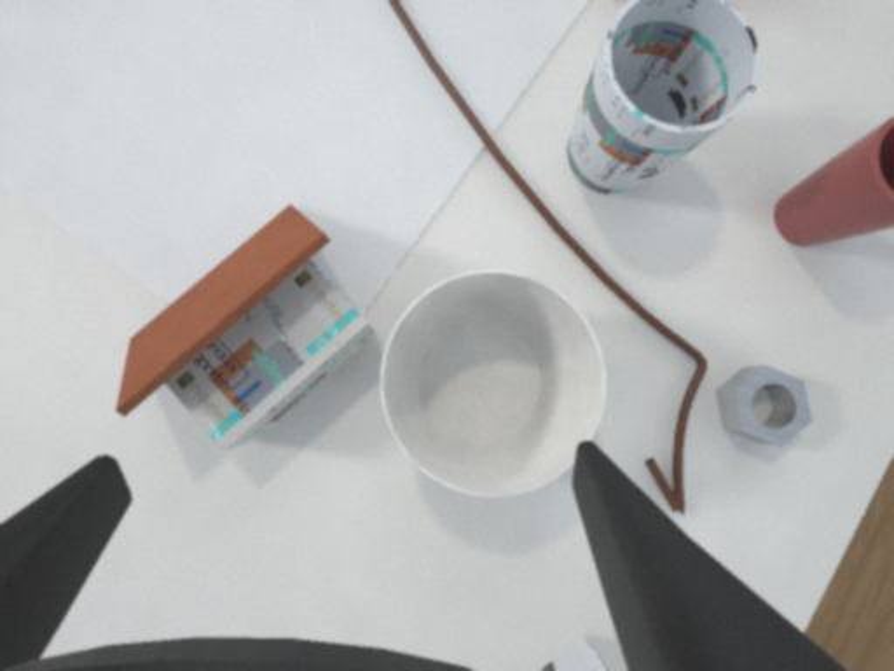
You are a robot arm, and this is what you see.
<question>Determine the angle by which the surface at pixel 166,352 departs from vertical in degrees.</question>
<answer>37 degrees</answer>
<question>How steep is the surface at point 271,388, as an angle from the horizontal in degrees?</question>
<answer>0 degrees</answer>
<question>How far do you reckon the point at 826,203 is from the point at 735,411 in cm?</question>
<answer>11.6 cm</answer>
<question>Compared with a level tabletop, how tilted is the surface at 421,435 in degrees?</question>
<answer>75 degrees</answer>
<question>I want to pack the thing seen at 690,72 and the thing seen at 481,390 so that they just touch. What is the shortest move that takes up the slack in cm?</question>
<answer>7.7 cm</answer>
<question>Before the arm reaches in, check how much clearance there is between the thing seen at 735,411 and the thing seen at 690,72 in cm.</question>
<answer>11.9 cm</answer>
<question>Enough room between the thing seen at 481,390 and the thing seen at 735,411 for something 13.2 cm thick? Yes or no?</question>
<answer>No</answer>
